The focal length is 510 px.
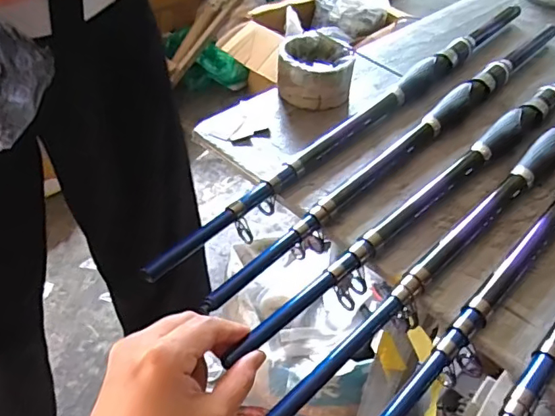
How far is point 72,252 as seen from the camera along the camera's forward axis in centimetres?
144.4

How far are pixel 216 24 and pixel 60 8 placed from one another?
152.4cm

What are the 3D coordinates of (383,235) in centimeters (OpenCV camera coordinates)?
(8.4, 2.2, 40.4)

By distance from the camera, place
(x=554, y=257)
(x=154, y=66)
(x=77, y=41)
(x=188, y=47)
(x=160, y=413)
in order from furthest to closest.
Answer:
(x=188, y=47) > (x=154, y=66) > (x=77, y=41) > (x=554, y=257) > (x=160, y=413)

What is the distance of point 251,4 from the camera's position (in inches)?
79.88

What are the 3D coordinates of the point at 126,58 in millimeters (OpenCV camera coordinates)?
(-184, -183, 640)

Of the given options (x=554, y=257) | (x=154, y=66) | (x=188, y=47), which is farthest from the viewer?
(x=188, y=47)

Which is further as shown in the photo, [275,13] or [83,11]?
[275,13]

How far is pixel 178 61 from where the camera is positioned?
1.891 metres

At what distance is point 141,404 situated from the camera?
10.90 inches

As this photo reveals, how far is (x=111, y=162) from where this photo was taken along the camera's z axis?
0.745 metres

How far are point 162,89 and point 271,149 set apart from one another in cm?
27.3

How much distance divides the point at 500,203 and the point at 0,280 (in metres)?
0.706

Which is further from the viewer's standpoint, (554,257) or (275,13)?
(275,13)

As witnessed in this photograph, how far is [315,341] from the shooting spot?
2.701 feet

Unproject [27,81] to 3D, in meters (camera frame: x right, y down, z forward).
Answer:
(-0.228, -0.115, 0.485)

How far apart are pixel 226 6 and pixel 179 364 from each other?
1947 mm

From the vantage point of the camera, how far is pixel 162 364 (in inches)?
11.07

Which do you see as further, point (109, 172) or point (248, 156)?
point (109, 172)

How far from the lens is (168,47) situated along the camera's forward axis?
2041mm

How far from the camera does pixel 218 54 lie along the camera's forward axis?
6.477ft

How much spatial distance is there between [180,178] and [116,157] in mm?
165

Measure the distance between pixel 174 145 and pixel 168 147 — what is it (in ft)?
0.052
